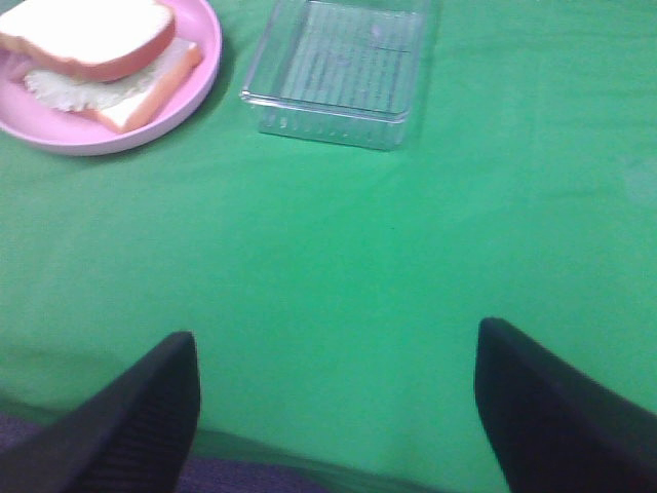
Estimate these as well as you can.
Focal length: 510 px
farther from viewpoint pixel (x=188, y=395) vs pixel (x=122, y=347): pixel (x=122, y=347)
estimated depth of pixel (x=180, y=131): 44 centimeters
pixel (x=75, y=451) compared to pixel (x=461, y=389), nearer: pixel (x=75, y=451)
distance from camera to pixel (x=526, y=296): 36 centimeters
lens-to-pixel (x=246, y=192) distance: 41 centimeters
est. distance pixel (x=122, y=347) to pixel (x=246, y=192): 14 centimeters
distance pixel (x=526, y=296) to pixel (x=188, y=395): 30 centimeters
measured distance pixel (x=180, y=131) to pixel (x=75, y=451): 39 centimeters
